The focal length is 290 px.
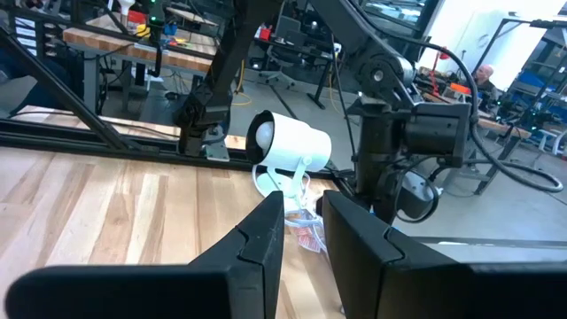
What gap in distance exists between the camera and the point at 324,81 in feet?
16.579

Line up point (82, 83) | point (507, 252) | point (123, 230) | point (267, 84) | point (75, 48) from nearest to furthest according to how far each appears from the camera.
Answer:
1. point (123, 230)
2. point (75, 48)
3. point (82, 83)
4. point (507, 252)
5. point (267, 84)

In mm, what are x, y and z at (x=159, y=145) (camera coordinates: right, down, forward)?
(-274, -27, 645)

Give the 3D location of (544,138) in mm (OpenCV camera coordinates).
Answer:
(4396, -324, 4795)

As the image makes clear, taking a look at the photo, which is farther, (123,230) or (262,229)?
(123,230)

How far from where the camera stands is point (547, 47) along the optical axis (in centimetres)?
333.2

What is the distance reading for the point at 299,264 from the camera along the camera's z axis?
475mm

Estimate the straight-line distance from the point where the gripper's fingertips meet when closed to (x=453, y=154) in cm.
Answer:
29.1

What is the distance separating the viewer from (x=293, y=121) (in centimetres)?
56.9

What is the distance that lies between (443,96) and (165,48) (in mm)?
3155

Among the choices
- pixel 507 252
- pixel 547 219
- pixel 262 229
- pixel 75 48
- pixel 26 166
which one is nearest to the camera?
pixel 262 229

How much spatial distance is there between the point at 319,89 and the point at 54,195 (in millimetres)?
4829

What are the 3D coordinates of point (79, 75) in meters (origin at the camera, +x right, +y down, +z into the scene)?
(-1.183, -0.479, 1.665)

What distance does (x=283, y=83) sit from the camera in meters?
4.973

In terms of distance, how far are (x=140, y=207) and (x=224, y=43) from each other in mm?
315

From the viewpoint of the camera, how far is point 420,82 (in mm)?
3573

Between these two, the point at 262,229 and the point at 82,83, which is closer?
the point at 262,229

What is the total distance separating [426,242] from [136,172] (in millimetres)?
2286

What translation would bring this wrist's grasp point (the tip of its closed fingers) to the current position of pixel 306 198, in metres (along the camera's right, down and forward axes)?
(0.039, 0.067, 0.497)

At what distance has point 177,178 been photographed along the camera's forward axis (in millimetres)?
583

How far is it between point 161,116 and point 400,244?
8.318 ft

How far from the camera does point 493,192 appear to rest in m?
3.575

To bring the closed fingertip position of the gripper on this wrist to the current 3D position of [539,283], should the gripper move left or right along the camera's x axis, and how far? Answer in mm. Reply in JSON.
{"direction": "right", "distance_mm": 21}

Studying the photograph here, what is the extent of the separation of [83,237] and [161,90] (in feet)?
9.042

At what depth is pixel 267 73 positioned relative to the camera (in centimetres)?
481.2

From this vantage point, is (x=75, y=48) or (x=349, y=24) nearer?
(x=349, y=24)

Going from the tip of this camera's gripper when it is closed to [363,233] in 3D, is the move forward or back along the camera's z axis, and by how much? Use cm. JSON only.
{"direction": "back", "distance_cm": 3.7}
